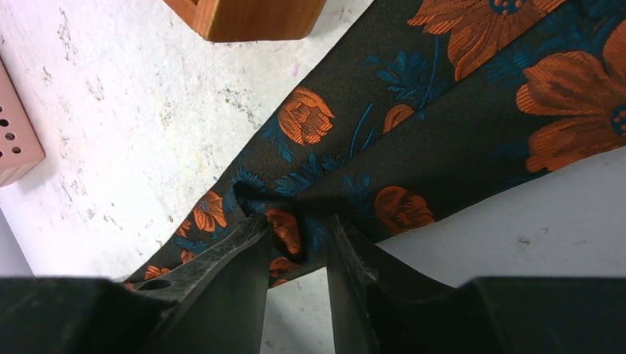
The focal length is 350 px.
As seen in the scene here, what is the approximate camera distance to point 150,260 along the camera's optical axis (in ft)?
0.877

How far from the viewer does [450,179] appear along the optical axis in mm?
110

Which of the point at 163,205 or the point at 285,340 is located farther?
the point at 163,205

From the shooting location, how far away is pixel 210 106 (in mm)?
178

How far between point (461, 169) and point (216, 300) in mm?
81

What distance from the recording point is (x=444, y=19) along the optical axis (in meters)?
0.098

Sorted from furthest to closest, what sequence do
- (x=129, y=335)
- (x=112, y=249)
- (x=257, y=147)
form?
1. (x=112, y=249)
2. (x=257, y=147)
3. (x=129, y=335)

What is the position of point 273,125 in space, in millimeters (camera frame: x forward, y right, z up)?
(146, -17, 22)

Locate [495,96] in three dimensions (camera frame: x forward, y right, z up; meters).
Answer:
(0.096, 0.050, 0.022)

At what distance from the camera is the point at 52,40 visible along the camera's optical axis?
0.878ft

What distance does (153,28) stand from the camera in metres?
0.186

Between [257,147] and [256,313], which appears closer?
[256,313]

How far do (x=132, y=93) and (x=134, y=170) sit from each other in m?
0.061

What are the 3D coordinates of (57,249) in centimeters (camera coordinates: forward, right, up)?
(47.5, -36.3, -10.3)

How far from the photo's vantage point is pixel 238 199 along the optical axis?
0.177 metres

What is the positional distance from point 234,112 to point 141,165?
4.56 inches

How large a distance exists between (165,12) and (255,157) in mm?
93

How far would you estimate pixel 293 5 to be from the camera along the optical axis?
0.364 ft

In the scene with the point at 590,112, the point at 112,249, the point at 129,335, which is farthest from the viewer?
the point at 112,249

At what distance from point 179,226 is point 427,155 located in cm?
17.4

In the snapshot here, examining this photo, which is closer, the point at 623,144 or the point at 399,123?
the point at 623,144

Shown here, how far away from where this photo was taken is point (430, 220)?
0.120 meters

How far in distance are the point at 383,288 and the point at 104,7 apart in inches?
9.32
